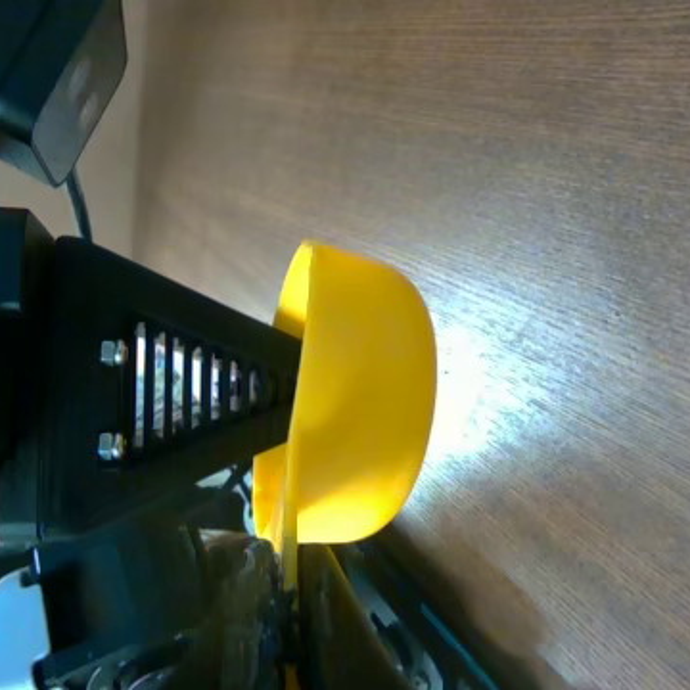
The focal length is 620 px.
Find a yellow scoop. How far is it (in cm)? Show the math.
Pixel: (336, 478)
Edge pixels: (294, 402), (429, 421)
Span in pixels = √((429 − 294)² + (421 − 402)²) = 136 px
True span ≈ 2.8 cm
Distance from the camera = focal length × true span / span in pixels = 620 × 2.8 / 136 = 12.8 cm
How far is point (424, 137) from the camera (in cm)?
30.3
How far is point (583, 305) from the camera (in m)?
0.231
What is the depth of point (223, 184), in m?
0.528
